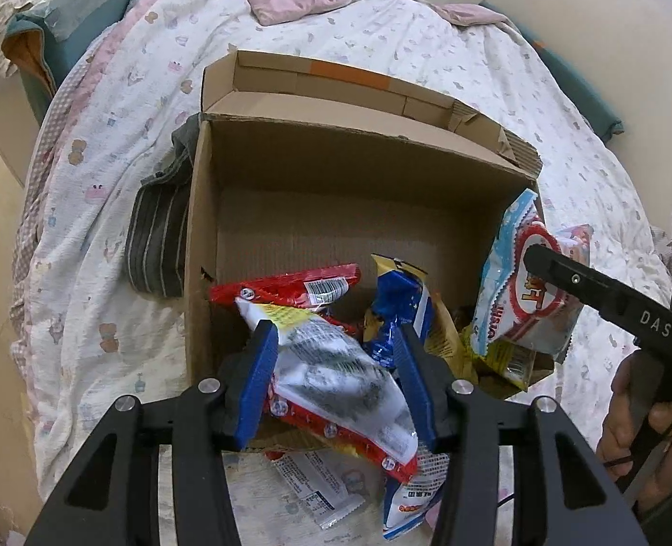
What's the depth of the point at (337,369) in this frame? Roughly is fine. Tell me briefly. 130 millimeters.
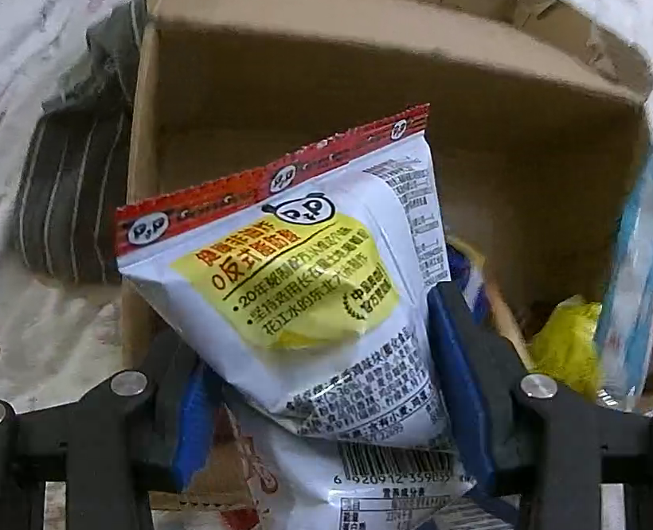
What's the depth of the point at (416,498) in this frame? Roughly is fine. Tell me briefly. 97 millimeters.
